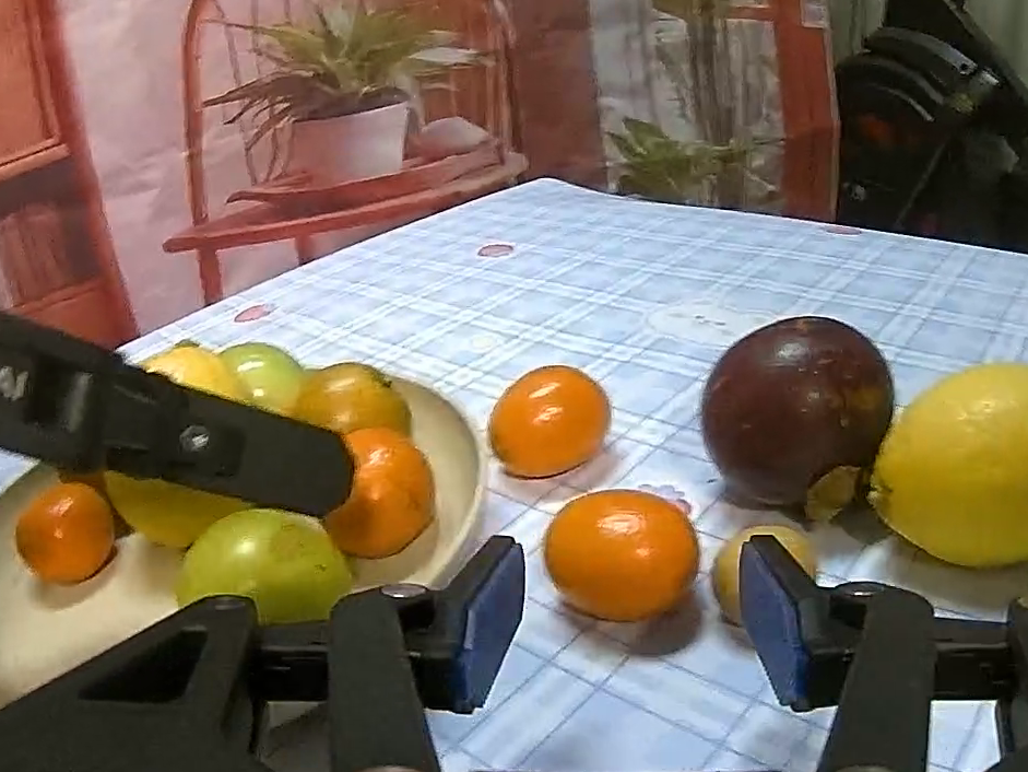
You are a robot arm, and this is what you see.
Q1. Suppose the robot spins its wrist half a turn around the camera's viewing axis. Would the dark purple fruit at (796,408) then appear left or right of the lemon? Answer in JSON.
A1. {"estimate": "right"}

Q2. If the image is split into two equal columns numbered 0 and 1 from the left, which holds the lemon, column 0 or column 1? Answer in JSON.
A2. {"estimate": "column 1"}

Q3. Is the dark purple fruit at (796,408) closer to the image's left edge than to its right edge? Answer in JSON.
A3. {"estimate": "no"}

